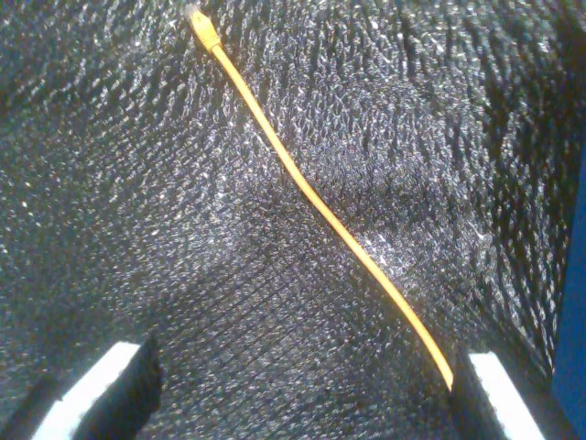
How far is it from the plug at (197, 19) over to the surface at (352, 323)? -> 23.9 cm
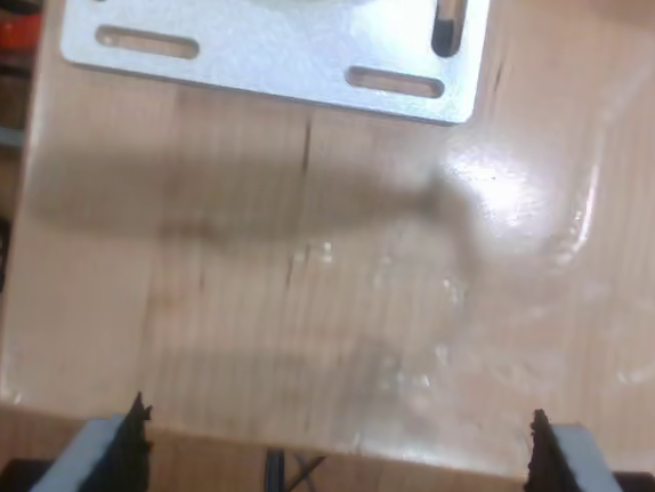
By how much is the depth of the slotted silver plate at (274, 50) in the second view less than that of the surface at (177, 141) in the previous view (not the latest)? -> 18.0 cm
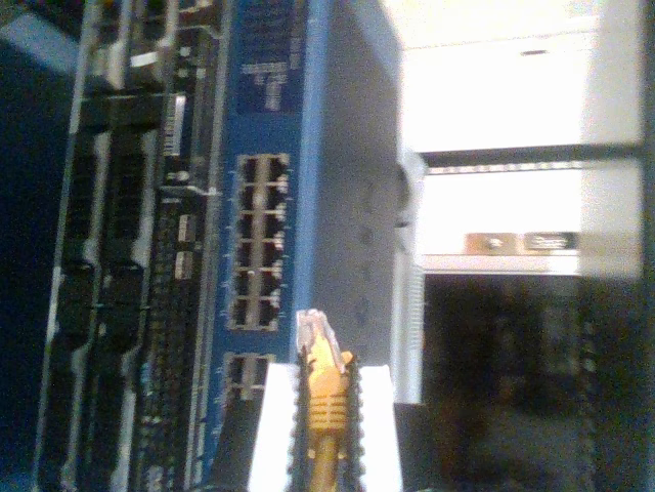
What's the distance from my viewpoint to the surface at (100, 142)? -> 32.7 cm
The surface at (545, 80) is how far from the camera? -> 210.1 cm
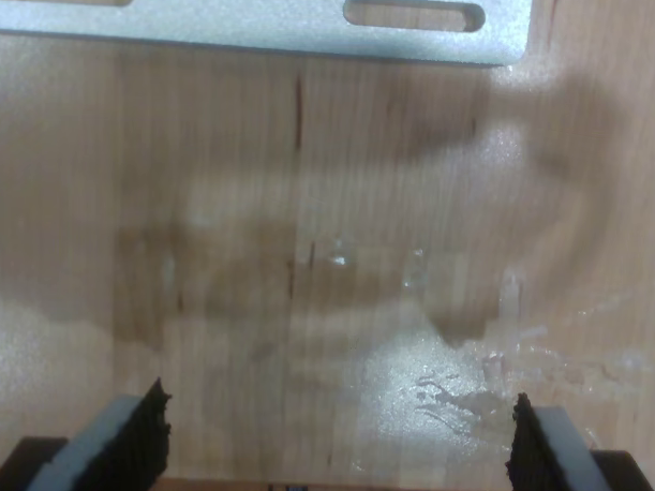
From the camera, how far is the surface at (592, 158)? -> 15.0 cm
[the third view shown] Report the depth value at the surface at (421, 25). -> 221.2 cm
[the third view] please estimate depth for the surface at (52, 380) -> 31.8 cm
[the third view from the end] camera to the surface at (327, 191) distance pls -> 21.2 cm
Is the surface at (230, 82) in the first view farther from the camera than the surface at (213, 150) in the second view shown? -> yep
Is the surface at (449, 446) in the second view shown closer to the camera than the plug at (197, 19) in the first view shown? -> yep
